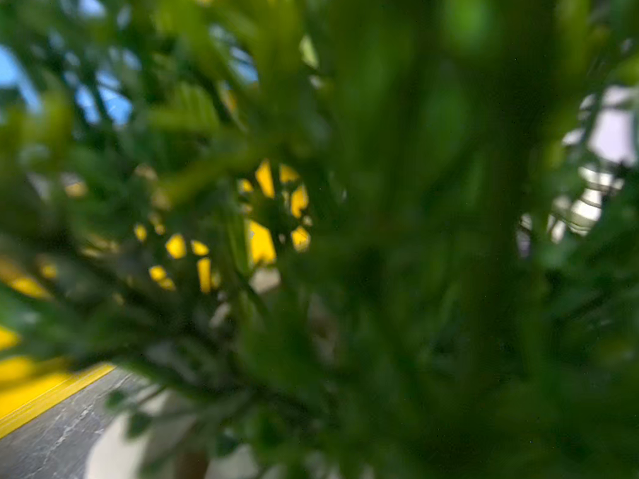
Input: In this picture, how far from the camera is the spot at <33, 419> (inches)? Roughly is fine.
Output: Roughly 10 in
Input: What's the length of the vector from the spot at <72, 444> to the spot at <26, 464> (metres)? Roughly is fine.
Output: Roughly 0.02 m
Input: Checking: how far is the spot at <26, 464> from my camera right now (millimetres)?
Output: Roughly 230 mm
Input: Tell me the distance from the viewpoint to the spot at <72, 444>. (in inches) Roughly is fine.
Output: Roughly 9 in
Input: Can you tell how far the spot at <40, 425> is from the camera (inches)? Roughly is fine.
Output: Roughly 10 in
